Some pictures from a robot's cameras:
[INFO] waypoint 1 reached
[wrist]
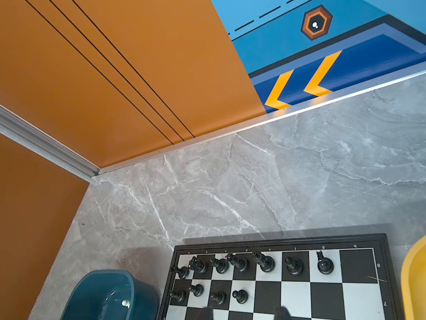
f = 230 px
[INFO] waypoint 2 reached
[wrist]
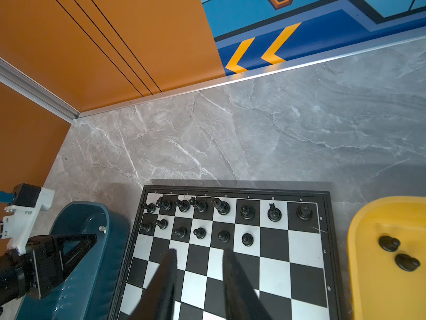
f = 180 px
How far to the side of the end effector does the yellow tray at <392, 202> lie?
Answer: Right by 18.5 cm
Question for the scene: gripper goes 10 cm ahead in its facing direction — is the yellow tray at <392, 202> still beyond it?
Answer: No
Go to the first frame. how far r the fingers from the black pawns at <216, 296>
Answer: Approximately 23.0 cm
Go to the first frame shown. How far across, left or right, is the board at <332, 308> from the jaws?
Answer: Right by 10.0 cm
